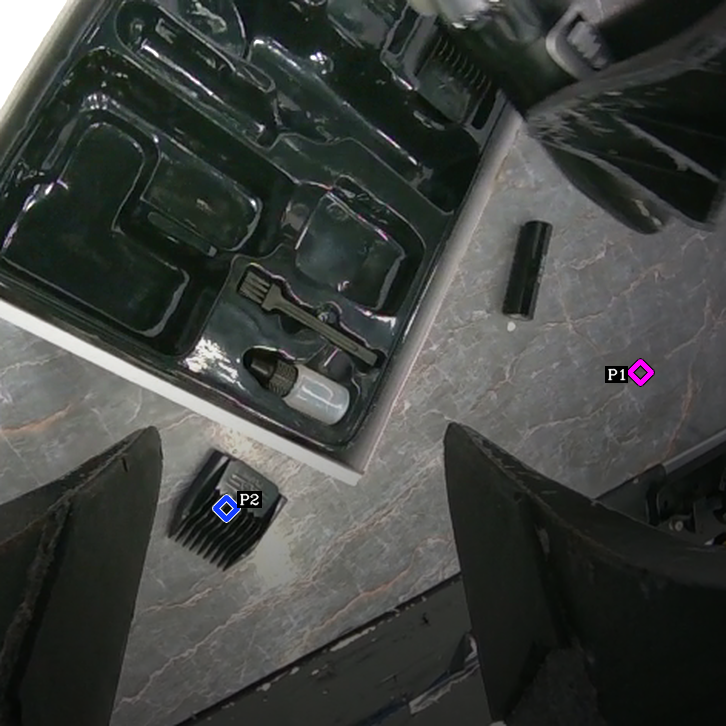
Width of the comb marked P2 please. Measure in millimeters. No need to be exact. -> 48
